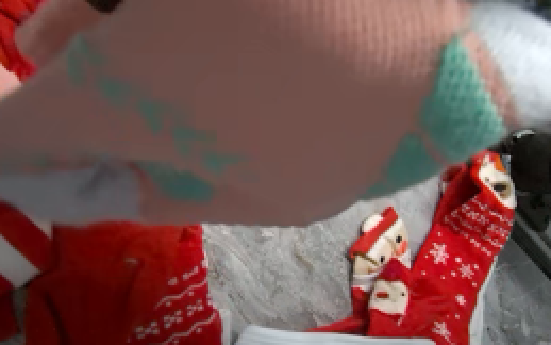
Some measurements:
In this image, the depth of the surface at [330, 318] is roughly 411 mm.
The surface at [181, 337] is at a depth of 295 mm.
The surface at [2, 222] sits 267 mm from the camera.
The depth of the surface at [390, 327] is 378 mm.
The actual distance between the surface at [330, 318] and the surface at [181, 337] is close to 165 mm.
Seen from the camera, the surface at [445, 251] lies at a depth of 454 mm.
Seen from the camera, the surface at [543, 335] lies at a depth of 572 mm.
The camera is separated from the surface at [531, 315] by 555 mm.
